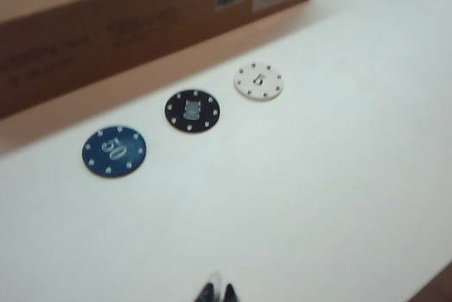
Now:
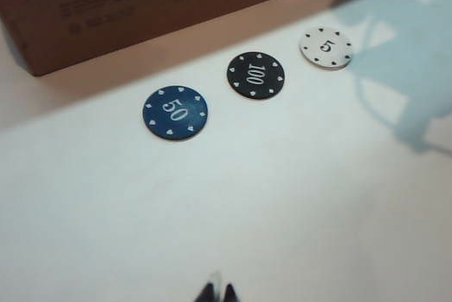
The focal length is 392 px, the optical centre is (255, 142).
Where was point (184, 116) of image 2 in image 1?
[122, 154]
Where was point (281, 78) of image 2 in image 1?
[217, 112]
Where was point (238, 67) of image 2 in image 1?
[175, 104]
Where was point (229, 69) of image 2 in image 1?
[167, 107]
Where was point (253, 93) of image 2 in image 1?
[190, 127]
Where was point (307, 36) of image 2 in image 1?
[241, 72]
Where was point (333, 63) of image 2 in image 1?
[265, 95]
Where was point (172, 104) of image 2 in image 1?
[111, 144]
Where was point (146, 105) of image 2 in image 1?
[86, 147]
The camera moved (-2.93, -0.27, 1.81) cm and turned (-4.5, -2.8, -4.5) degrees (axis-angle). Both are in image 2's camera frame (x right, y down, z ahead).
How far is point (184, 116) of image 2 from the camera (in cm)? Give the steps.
Match in image 1: (122, 154)
Lens distortion: small
Corrected for the turn = (122, 154) rotated by (4.5, 2.8, 4.5) degrees = (143, 114)
Shift in x = 143 − 184 = -41 px
Pixels from centre = 143 − 255 = -112 px
Depth = (focal length × move right − pixels from centre × move ahead) / shift = (392 × (-2.93) − (-112) × 1.81) / (-41) = (-1148.56 − (-202.72)) / (-41) = -945.84 / (-41) = 23.1 cm
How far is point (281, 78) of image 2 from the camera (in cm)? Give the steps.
Match in image 1: (217, 112)
Lens distortion: small
Corrected for the turn = (217, 112) rotated by (4.5, 2.8, 4.5) degrees = (240, 79)
Shift in x = 240 − 281 = -41 px
Pixels from centre = 240 − 255 = -15 px
Depth = (focal length × move right − pixels from centre × move ahead) / shift = (392 × (-2.93) − (-15) × 1.81) / (-41) = (-1148.56 − (-27.15)) / (-41) = -1121.41 / (-41) = 27.4 cm
